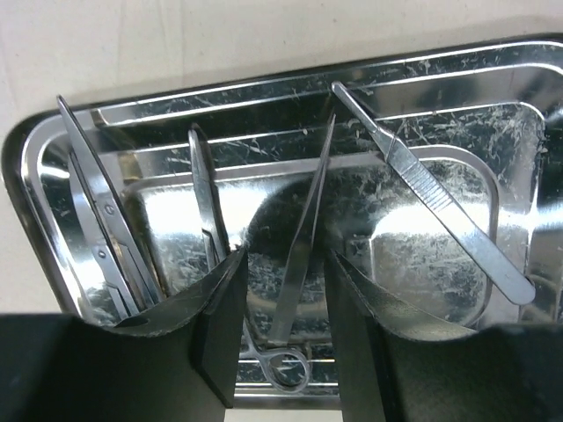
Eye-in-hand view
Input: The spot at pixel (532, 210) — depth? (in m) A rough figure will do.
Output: Roughly 0.13 m from the viewpoint.
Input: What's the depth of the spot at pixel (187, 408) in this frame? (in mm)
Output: Close to 69 mm.
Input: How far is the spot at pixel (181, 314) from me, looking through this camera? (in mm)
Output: Approximately 79 mm.
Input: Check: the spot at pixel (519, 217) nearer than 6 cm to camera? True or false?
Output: False.
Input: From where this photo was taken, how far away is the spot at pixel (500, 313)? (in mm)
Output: It's about 153 mm away.
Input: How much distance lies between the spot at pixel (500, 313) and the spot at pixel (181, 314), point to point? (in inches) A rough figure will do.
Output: Close to 6 in.
